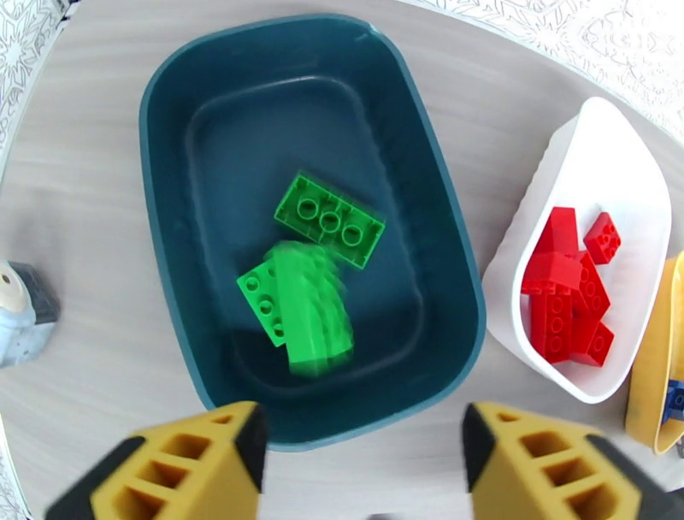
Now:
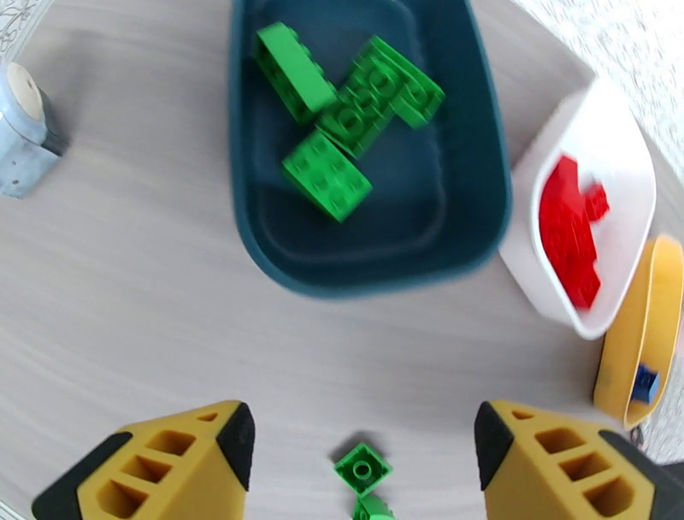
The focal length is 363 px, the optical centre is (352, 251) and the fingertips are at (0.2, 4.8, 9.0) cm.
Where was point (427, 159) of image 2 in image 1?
[397, 262]
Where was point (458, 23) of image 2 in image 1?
[403, 100]
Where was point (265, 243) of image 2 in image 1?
[248, 383]
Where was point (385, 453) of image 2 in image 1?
out of view
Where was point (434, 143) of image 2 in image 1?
[402, 243]
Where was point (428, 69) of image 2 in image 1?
[383, 155]
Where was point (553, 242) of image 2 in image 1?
[555, 308]
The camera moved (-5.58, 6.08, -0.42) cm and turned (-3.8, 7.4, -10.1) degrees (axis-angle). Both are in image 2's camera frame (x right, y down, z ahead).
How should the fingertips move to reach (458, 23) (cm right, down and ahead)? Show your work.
In image 1: (403, 100)
Lens distortion: too large to triangulate
Estimated depth ~ 21.1 cm
Right of the camera ~ 7.7 cm
Down from the camera ~ -16.4 cm
Offset = (right, down, depth) - fingertips = (7.7, -16.4, 21.1) - (0.2, 4.8, 9.0) = (7.5, -21.2, 12.1) cm
Would the fingertips close on that exact spot? no
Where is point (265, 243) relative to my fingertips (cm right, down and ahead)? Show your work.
In image 1: (248, 383)
Lens distortion: too large to triangulate
Estimated depth ~ 21.5 cm
Right of the camera = (x - centre x) * depth / focal length = (265 - 352) * 21.5 / 363 = -5.2 cm
Down from the camera = (y - centre y) * depth / focal length = (243 - 251) * 21.5 / 363 = -0.5 cm
Offset = (right, down, depth) - fingertips = (-5.2, -0.5, 21.5) - (0.2, 4.8, 9.0) = (-5.4, -5.3, 12.5) cm
Would the fingertips close on that exact spot? no
